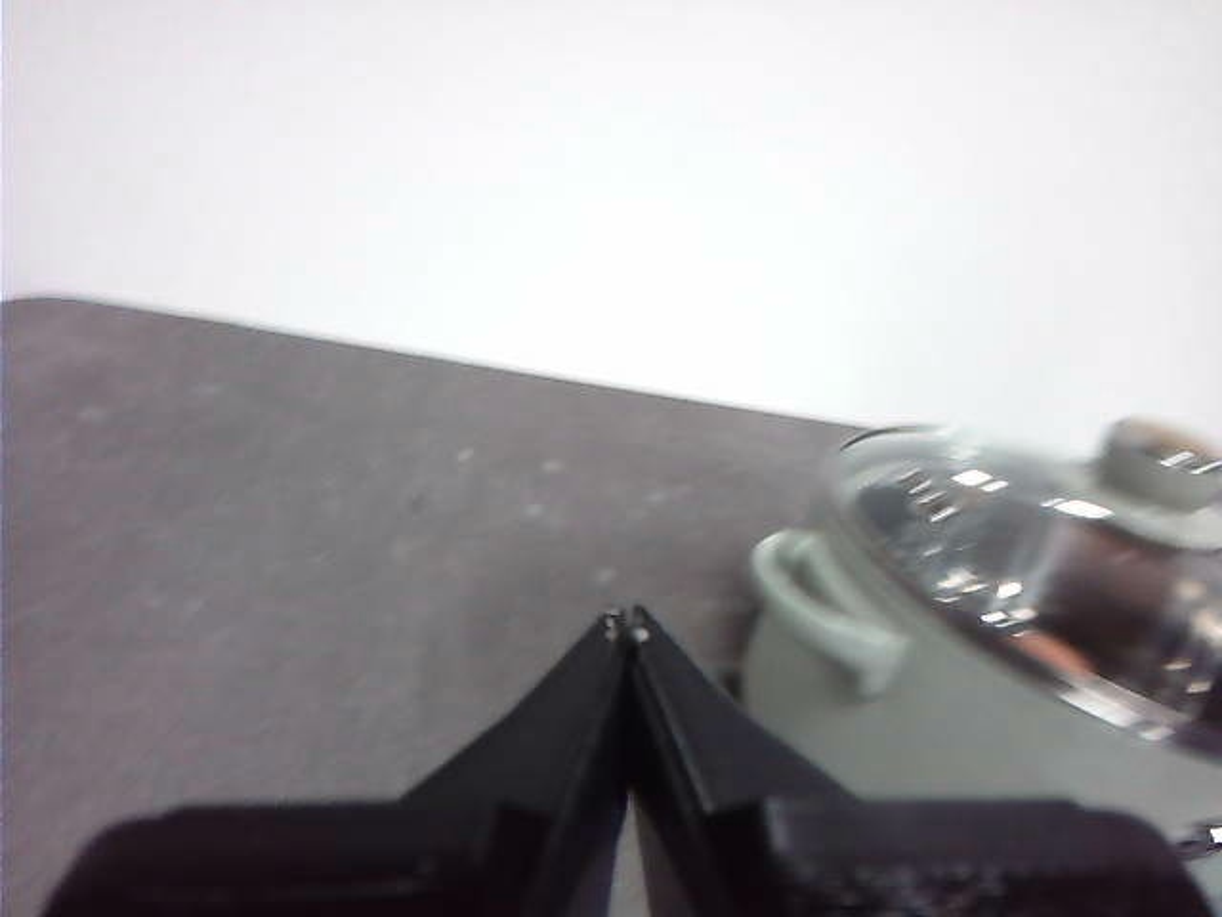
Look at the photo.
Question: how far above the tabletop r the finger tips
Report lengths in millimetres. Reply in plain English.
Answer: To bring its tips level with the tabletop, the hand must descend 200 millimetres.

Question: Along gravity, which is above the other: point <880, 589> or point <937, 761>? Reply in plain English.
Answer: The one that's higher is point <880, 589>.

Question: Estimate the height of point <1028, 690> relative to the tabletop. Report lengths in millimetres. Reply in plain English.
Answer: Point <1028, 690> is 131 millimetres above the tabletop.

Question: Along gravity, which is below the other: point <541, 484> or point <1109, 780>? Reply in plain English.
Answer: Of point <541, 484> and point <1109, 780>, point <541, 484> is lower.

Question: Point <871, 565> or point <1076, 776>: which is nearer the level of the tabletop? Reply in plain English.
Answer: Of point <871, 565> and point <1076, 776>, point <1076, 776> is lower.

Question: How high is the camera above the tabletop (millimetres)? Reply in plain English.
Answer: The lens's height over the tabletop is 278 millimetres.

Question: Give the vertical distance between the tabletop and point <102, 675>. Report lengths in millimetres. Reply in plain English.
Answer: Relative to the tabletop, the height of point <102, 675> is 0 millimetres.

